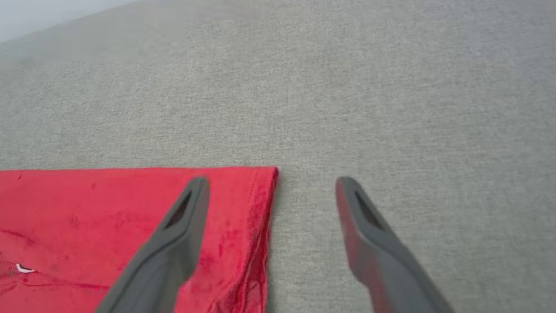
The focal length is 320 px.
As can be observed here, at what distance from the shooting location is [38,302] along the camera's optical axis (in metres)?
0.226

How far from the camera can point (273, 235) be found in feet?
0.695

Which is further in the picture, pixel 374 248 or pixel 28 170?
pixel 28 170

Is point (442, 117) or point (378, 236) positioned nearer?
point (378, 236)

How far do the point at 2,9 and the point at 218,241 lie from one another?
0.814 metres

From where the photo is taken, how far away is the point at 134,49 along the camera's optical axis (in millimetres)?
364

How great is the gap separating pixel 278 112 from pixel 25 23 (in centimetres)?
75.8

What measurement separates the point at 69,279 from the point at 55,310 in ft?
0.079

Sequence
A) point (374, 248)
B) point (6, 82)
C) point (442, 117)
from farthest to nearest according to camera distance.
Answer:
point (6, 82) → point (442, 117) → point (374, 248)

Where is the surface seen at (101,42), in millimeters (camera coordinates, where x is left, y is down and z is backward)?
(225, -145, -396)

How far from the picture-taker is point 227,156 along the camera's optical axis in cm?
24.8

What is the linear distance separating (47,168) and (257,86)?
0.706 ft

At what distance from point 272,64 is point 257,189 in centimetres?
12.8

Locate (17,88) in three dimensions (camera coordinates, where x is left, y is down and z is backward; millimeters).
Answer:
(333, -87, -387)

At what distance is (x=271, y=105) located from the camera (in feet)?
0.870

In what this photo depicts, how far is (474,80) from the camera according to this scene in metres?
0.238

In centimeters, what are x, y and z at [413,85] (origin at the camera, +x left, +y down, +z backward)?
(-10.3, -5.5, -24.7)

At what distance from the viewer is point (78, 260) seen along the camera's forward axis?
0.231 m

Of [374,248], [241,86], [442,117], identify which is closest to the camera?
[374,248]

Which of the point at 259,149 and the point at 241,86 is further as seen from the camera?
the point at 241,86

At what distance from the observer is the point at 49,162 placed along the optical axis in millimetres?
295

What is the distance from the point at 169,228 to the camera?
82mm

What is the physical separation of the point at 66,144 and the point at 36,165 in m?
0.036
